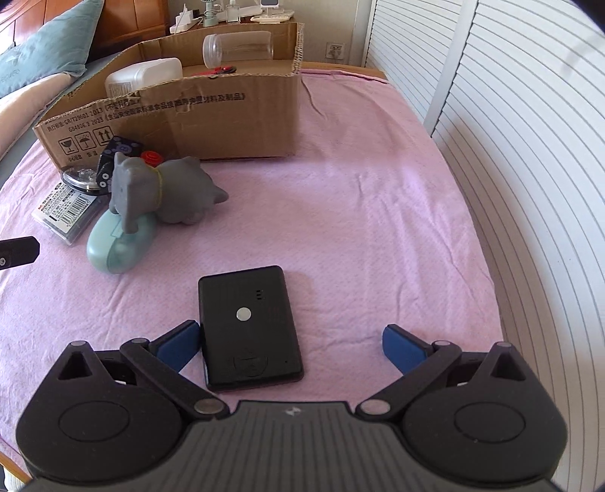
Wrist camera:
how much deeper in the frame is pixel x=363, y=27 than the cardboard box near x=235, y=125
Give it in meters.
Approx. 0.721 m.
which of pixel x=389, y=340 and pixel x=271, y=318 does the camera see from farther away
Pixel x=271, y=318.
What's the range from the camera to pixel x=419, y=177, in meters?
Approx. 0.218 m.
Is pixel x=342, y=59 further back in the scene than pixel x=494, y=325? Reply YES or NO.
YES.
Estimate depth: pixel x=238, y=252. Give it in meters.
Approx. 0.178 m.
